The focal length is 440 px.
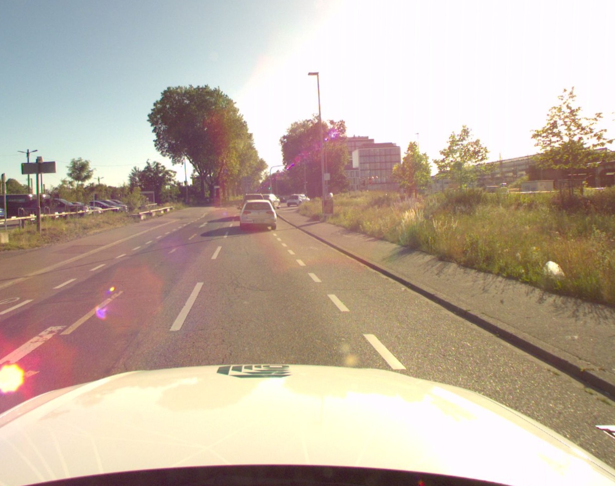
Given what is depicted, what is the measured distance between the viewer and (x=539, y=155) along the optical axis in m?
21.0

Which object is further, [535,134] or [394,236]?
[535,134]

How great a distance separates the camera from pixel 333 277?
352 inches

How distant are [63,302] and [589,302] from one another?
774cm

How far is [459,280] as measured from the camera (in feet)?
27.1

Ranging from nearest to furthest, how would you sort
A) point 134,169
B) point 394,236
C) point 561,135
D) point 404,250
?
point 404,250
point 394,236
point 561,135
point 134,169

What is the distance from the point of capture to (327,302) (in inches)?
267

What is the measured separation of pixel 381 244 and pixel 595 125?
463 inches

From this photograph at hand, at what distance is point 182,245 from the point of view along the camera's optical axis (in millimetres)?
15153

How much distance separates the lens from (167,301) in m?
6.67

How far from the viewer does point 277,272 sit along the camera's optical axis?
9272 mm

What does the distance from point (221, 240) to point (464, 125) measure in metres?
20.1

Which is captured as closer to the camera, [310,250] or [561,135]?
[310,250]

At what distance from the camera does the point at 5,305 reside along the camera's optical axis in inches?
277

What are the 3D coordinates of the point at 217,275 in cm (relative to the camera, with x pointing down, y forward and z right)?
(64, 900, -191)

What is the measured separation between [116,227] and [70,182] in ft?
12.4

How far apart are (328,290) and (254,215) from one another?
13.3m

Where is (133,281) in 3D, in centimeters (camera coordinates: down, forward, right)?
(76, 859, -355)

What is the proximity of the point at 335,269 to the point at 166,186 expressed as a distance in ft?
180

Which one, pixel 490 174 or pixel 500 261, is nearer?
pixel 500 261

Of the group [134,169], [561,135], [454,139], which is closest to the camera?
[561,135]

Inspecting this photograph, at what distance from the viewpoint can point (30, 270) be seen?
11.1 metres

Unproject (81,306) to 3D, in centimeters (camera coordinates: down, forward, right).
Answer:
(98, 655, -353)
